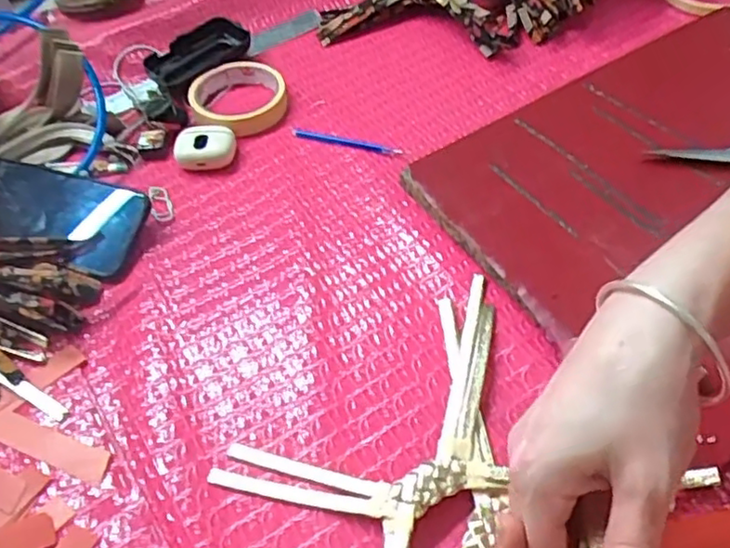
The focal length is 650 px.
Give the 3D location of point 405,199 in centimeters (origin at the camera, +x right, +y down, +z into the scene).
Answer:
(3.3, -6.2, 53.4)

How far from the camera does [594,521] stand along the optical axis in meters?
0.247

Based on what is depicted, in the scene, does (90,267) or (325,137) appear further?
(325,137)

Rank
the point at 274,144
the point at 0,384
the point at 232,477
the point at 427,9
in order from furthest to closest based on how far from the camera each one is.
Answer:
the point at 427,9, the point at 274,144, the point at 0,384, the point at 232,477

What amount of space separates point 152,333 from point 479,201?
0.263 m

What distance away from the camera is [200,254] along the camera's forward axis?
0.516m

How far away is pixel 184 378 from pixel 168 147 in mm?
239

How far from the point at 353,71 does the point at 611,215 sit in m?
0.302

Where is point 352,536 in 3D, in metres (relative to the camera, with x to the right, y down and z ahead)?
(-0.007, 0.151, 0.371)

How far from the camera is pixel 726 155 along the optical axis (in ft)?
1.647

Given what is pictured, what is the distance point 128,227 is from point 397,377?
0.818ft

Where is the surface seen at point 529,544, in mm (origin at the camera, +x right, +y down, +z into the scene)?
(61, 100, 238)

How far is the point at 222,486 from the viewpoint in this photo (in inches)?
15.56

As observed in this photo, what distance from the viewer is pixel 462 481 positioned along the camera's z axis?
0.376m

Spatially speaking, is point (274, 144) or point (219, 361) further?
point (274, 144)

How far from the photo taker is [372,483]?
38.1cm

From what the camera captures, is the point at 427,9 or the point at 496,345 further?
the point at 427,9

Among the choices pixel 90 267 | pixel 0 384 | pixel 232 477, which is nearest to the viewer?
pixel 232 477

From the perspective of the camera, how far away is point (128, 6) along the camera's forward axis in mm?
689

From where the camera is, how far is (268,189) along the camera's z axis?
0.551m

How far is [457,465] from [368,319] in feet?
0.421

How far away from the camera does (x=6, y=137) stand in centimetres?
58.2

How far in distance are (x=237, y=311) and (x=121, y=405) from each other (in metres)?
0.103
